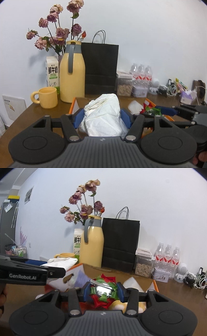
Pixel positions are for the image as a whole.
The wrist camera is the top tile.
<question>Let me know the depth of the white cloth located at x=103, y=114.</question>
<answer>0.13m.</answer>
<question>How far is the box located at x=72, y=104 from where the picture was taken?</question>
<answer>0.31m.</answer>
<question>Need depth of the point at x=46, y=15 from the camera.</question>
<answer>0.53m.</answer>
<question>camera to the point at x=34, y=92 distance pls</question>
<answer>0.38m.</answer>
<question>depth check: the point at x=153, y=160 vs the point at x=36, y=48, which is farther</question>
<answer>The point at x=36, y=48.</answer>
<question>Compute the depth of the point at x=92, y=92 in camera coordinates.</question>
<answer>0.62m.</answer>
